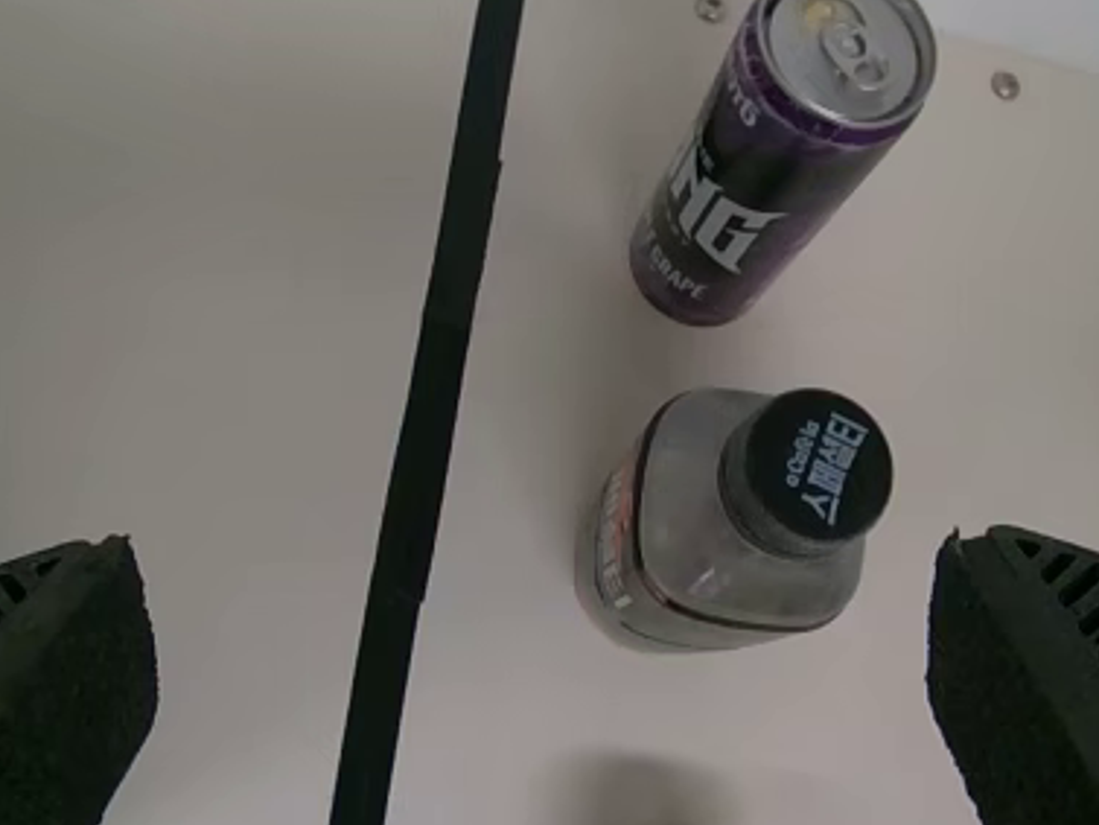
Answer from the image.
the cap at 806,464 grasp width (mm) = 42
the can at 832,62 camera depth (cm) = 32.0
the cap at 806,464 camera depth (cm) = 27.4
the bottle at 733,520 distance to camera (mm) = 285
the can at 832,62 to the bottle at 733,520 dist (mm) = 136
